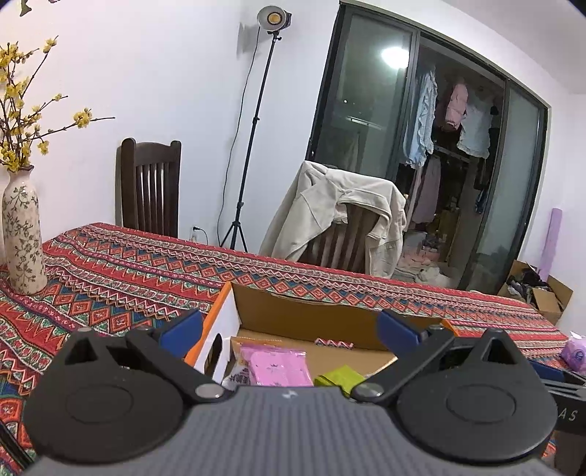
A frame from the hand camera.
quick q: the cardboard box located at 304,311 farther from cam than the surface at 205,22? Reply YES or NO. NO
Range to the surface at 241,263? approx. 58.6 centimeters
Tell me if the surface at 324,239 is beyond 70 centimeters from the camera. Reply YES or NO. YES
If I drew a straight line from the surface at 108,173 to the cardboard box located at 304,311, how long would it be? approx. 66.6 centimeters
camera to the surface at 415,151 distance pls approx. 230.8 centimeters
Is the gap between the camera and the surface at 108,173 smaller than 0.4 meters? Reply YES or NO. NO
